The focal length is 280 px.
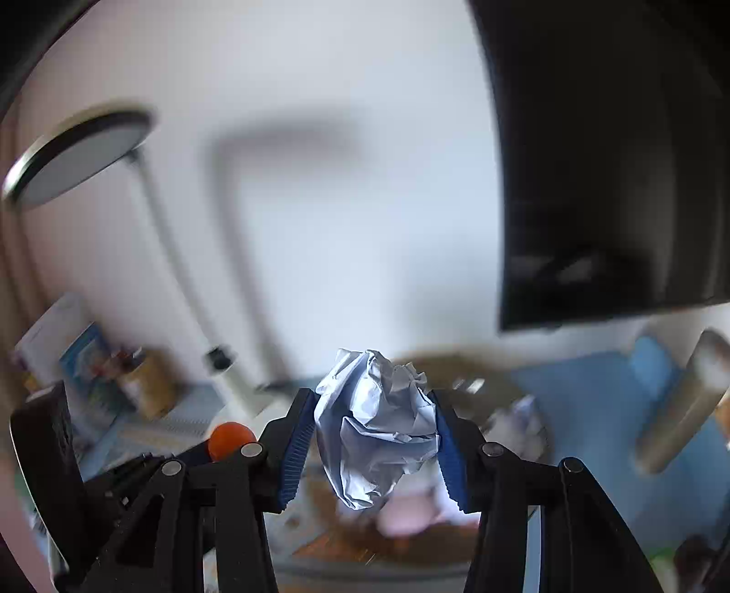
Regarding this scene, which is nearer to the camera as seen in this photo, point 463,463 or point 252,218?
point 463,463

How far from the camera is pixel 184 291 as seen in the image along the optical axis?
1.051 feet

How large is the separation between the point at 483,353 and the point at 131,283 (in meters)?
0.657

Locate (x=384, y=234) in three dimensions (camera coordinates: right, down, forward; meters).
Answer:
(0.024, -0.110, 0.356)

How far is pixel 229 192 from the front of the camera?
0.317 metres

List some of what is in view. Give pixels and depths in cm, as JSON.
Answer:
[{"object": "paper ball", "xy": [376, 419], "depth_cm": 11.8}, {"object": "bench", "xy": [593, 410], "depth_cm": 27.9}]

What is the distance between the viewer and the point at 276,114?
0.870 ft

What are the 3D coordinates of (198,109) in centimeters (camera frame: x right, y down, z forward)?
(-22.6, -28.2, 24.6)

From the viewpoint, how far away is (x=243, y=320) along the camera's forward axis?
0.428 metres

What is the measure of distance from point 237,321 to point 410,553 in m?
0.410

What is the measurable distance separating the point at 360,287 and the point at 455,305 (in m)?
0.146

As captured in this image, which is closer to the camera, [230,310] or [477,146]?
[477,146]

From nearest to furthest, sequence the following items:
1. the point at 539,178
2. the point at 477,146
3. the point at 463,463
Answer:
1. the point at 463,463
2. the point at 539,178
3. the point at 477,146

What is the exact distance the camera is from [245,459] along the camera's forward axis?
0.232ft

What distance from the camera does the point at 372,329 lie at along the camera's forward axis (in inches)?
17.18

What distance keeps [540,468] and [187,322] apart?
41.4 cm

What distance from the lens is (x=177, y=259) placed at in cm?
30.3

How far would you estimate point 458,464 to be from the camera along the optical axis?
74 millimetres
